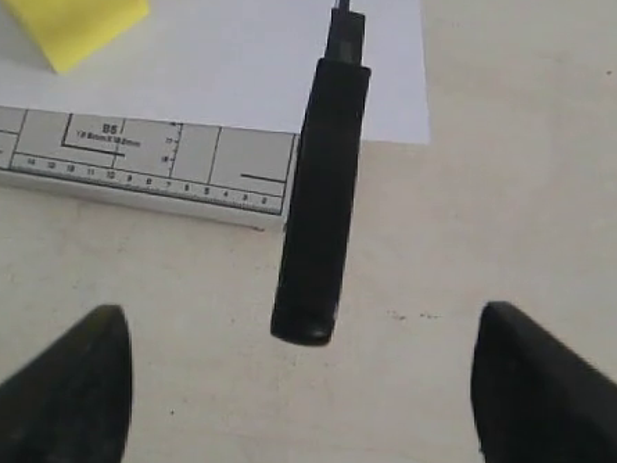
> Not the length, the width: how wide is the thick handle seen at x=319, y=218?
Probably around 18 mm.
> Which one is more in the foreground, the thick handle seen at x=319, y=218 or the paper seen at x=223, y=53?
The thick handle, it seems.
